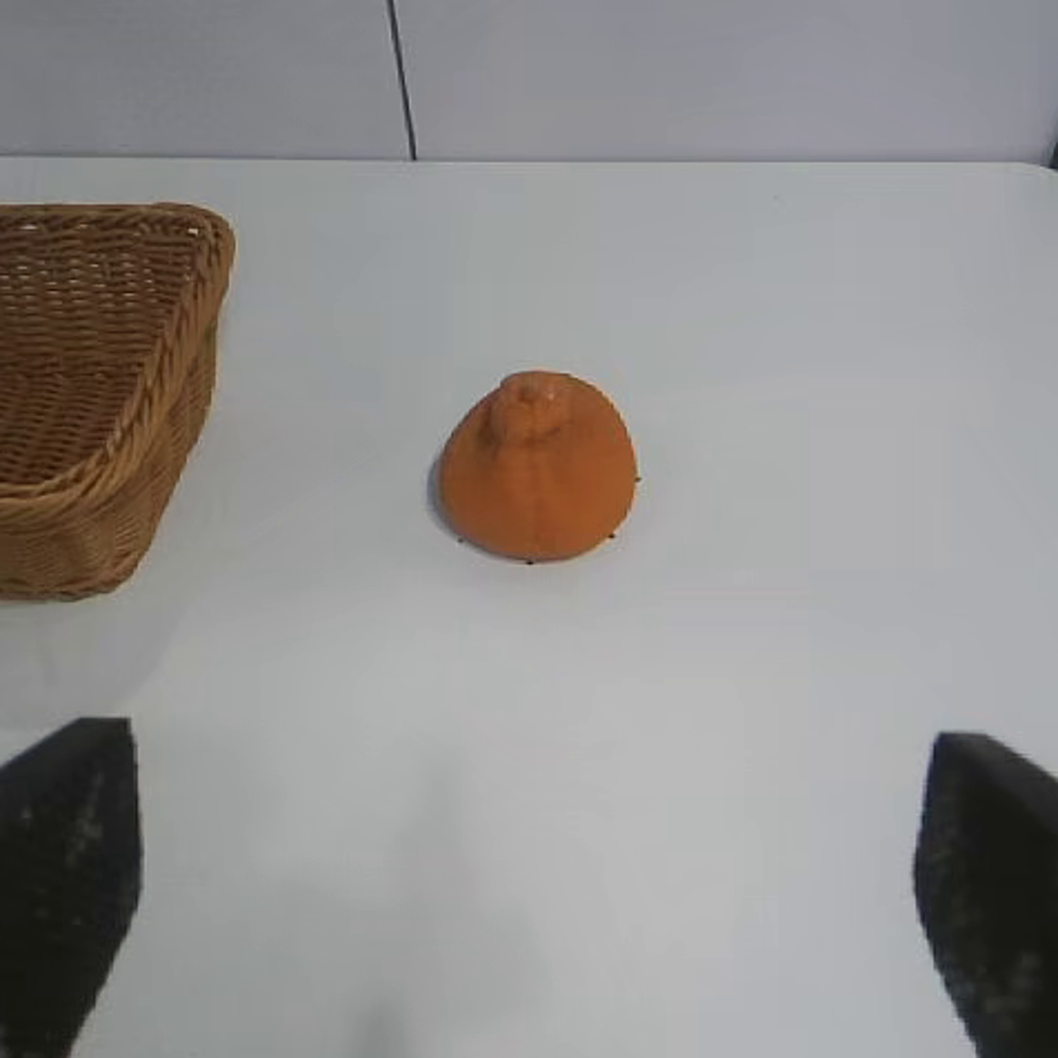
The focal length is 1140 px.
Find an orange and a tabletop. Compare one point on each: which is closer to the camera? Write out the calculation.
Orange: pixel (539, 467), depth ≈ 46.3 cm
Tabletop: pixel (814, 401), depth ≈ 53.4 cm
Compare the depths: 46.3 < 53.4
Closer to the camera: orange
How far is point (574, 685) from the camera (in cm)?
42.4
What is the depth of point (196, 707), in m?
0.420
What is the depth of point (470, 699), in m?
0.420
